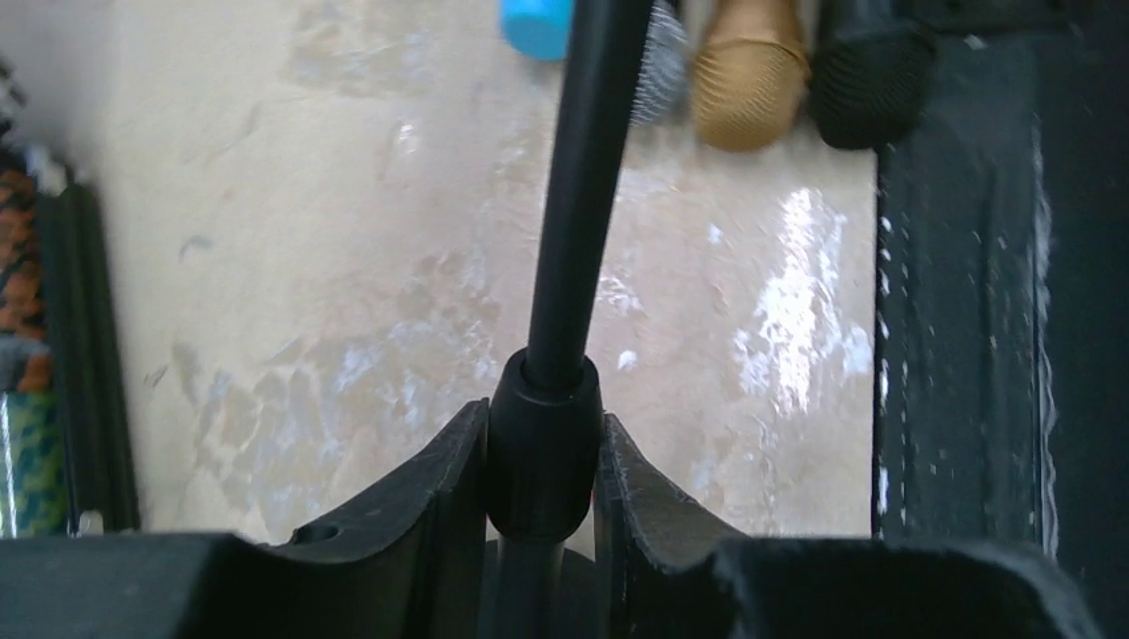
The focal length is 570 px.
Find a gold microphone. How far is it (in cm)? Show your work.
Location: (751, 72)
Endpoints: (691, 75), (808, 75)
Size in pixels = 808 − 691 = 117 px
True size ≈ 4.8 cm
Distance from the camera = focal length × true size ÷ size in pixels = 570 × 4.8 ÷ 117 = 23.4 cm
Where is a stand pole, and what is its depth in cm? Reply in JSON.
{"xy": [578, 200], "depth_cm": 9.0}
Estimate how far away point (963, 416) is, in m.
0.239
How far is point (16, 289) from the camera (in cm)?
26.1
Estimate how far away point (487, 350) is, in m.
0.270
